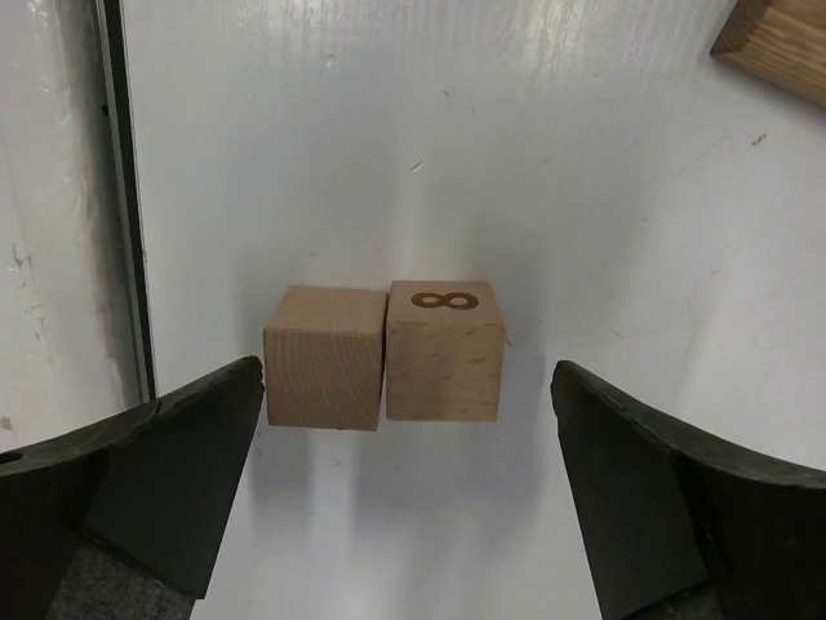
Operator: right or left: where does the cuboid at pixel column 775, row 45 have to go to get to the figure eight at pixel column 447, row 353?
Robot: left
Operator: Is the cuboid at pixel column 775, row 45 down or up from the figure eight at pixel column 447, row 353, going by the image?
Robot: up
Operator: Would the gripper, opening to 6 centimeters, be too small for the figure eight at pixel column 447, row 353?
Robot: Nope
